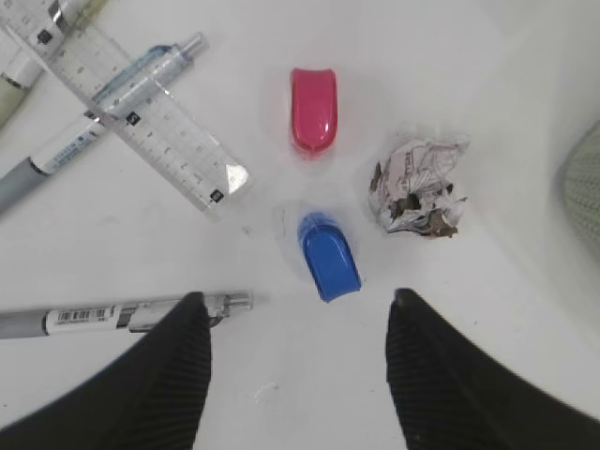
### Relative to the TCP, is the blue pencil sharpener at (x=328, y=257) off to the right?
yes

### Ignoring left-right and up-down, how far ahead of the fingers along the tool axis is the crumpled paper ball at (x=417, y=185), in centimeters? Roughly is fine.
8 centimeters

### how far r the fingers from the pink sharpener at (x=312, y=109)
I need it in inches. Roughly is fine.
4 inches

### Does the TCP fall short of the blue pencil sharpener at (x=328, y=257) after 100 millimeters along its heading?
no

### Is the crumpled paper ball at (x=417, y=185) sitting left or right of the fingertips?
right

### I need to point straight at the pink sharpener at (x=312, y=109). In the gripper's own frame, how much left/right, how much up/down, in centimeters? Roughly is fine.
right 1 centimeter and up 3 centimeters

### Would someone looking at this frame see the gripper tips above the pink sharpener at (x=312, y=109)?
no

